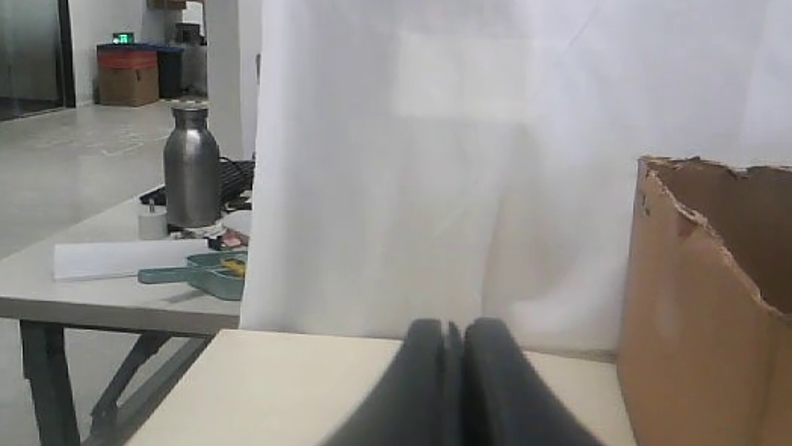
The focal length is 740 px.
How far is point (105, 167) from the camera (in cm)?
396.0
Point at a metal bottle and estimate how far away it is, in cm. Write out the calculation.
Location: (192, 180)
Edge pixels: (188, 103), (194, 227)
Span in the image = √((194 - 188)² + (227 - 103)²) = 124 px
Real span ≈ 17.7 cm
Depth = focal length · real span / span in the image = 740 · 17.7 / 124 = 105.6 cm
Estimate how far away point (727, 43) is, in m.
0.623
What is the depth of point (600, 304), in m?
0.693
